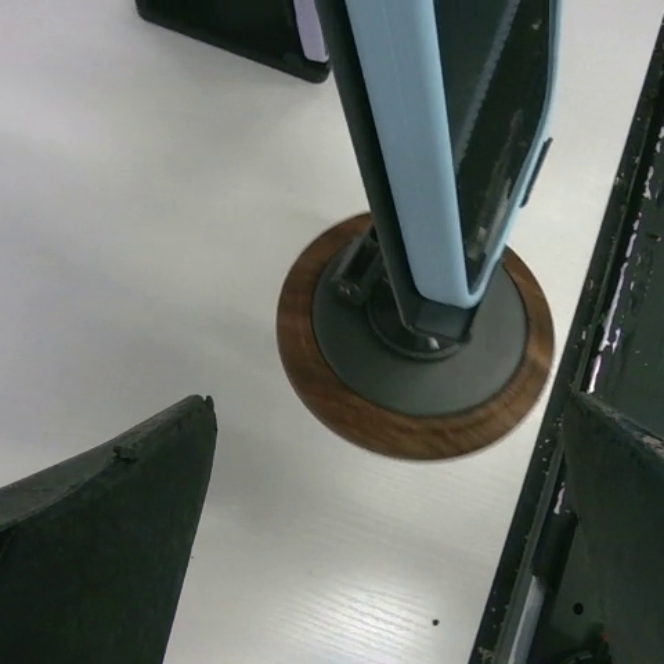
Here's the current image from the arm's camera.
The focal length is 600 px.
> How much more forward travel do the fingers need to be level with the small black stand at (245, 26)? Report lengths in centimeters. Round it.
27 centimeters or so.
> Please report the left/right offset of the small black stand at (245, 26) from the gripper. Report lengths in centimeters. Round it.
Something like 8 centimeters to the left.
